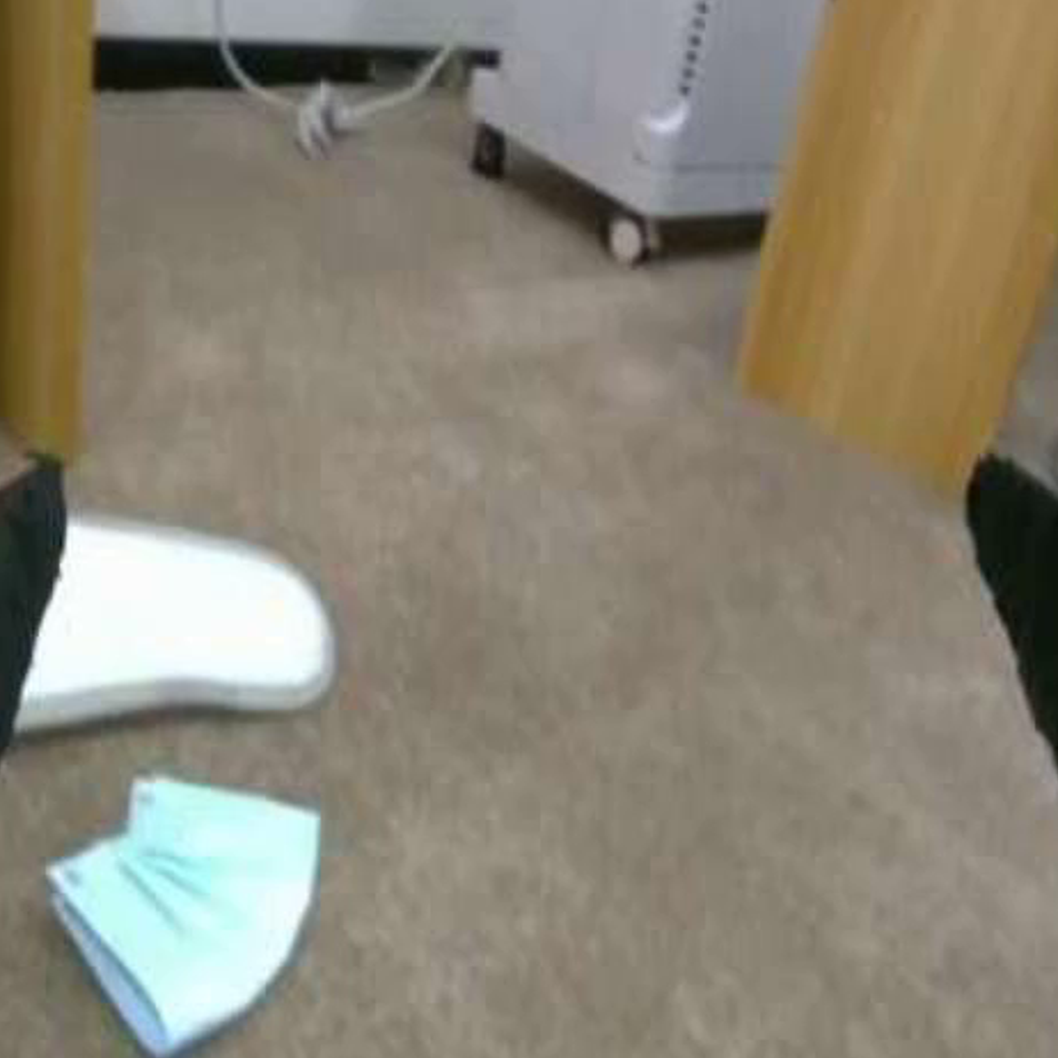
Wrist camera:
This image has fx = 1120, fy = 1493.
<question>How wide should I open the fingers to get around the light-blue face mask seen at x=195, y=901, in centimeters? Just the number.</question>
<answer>11</answer>
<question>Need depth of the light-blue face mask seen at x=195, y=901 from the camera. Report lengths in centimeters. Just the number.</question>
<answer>48</answer>
